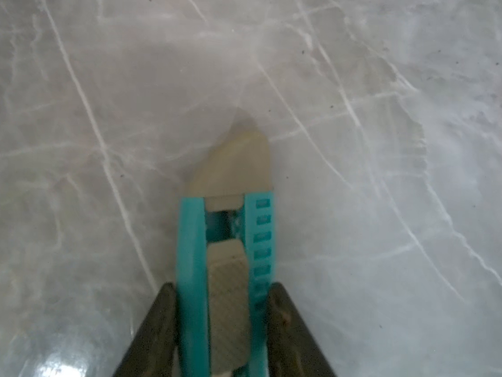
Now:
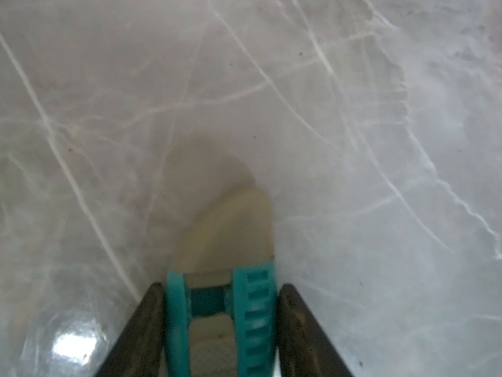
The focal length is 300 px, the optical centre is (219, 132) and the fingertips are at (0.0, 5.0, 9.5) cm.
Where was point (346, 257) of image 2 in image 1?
[367, 299]
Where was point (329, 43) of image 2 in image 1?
[357, 99]
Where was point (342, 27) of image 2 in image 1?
[369, 86]
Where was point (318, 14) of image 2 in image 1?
[348, 73]
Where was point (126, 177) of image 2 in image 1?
[170, 205]
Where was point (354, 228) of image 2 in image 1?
[376, 271]
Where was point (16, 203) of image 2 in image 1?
[69, 220]
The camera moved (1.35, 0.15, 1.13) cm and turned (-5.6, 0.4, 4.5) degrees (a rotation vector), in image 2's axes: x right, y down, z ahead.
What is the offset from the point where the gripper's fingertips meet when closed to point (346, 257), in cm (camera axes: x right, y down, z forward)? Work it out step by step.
Same point in image 1: (367, 299)
Lens distortion: small
Without the rotation = (367, 299) rotated by (5.6, -0.4, -4.5) degrees = (369, 251)
Disparity in x = 369 - 346 = 23 px
Pixels from centre = 369 - 219 = 150 px
Depth = (focal length * move right - pixels from centre * move ahead) / disparity = (300 * 1.35 - 150 * 1.13) / 23 = (405 - 169.5) / 23 = 235.5 / 23 = 10.2 cm
Right of the camera ≈ 4.3 cm
Down from the camera ≈ 4.0 cm
From the fingertips = (right, down, depth) - fingertips = (4.3, 4.0, 10.2) - (0.0, 5.0, 9.5) = (4.3, -1.0, 0.7) cm
Would the fingertips close on that exact spot? maybe
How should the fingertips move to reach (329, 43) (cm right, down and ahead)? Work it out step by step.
Same point in image 1: (357, 99)
Lens distortion: small
Without the rotation = (357, 99) rotated by (5.6, -0.4, -4.5) degrees = (353, 58)
Disparity in x = 353 - 329 = 24 px
Pixels from centre = 353 - 219 = 134 px
Depth = (focal length * move right - pixels from centre * move ahead) / disparity = (300 * 1.35 - 134 * 1.13) / 24 = (405 - 151.42) / 24 = 253.58 / 24 = 10.6 cm
Right of the camera ≈ 3.9 cm
Down from the camera ≈ -2.9 cm
From the fingertips = (right, down, depth) - fingertips = (3.9, -2.9, 10.6) - (0.0, 5.0, 9.5) = (3.9, -7.9, 1.1) cm
Would the fingertips close on that exact spot? no
